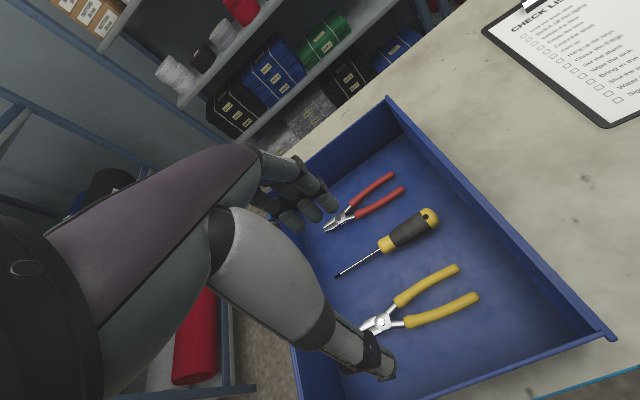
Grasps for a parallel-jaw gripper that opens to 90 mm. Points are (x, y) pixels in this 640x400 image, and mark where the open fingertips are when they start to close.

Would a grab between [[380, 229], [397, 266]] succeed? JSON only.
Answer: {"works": true}

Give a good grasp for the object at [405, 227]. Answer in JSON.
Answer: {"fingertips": [[390, 229], [418, 251]]}

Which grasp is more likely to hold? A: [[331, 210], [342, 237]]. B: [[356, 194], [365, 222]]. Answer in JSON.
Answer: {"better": "B", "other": "off_balance"}

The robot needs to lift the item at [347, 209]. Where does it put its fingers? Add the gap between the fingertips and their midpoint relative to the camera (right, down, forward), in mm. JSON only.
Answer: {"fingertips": [[352, 193], [371, 225]], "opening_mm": 88, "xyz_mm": [79, 16, 506]}

